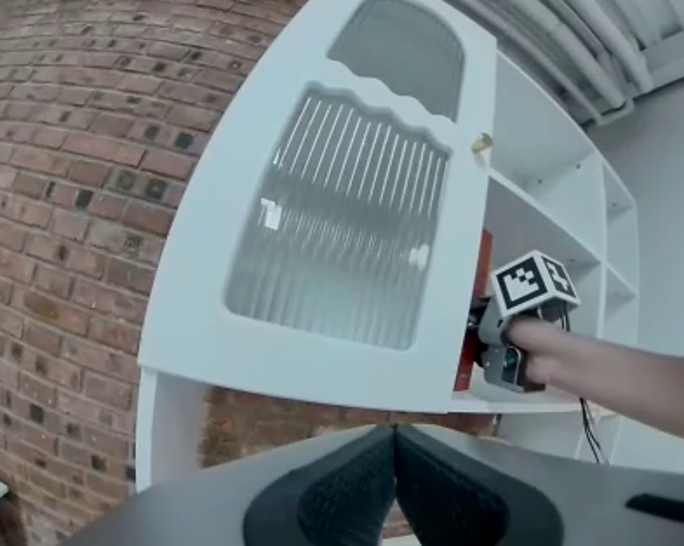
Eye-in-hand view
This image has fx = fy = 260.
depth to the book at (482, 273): 352 mm.
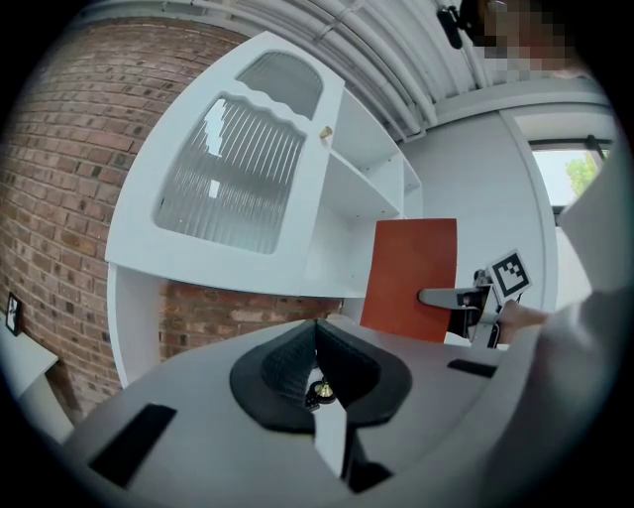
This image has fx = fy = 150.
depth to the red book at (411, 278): 253 mm.
